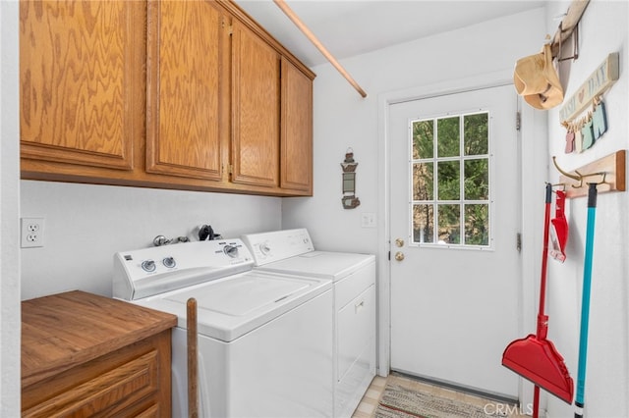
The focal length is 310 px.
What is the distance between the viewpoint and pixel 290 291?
1423 mm

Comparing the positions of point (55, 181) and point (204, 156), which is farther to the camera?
point (204, 156)

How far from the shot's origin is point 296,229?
261 centimetres

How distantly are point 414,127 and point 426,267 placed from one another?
1.05 meters

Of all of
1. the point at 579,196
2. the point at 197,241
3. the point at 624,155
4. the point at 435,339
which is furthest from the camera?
the point at 435,339

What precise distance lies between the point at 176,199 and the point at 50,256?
0.67 metres

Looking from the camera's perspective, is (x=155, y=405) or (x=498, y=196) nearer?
(x=155, y=405)

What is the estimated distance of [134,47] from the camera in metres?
1.25

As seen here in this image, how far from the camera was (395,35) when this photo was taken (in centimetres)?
219

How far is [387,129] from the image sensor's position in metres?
2.37

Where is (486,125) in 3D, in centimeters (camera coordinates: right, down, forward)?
(116, -57, 206)

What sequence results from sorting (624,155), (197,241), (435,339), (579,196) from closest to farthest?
1. (624,155)
2. (579,196)
3. (197,241)
4. (435,339)

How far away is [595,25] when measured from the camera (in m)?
1.15

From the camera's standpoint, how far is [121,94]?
1.20 metres

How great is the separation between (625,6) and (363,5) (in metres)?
1.31

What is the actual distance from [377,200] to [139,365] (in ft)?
5.98

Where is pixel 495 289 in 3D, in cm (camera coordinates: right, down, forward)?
(121, 54, 203)

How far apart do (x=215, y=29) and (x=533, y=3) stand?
6.18 feet

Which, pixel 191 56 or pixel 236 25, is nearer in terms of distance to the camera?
pixel 191 56

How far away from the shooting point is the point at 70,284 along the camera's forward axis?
1.35m

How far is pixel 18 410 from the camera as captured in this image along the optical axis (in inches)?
18.4

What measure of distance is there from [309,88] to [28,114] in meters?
1.97

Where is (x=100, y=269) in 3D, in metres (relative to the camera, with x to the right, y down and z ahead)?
(-1.02, 0.29, 1.46)
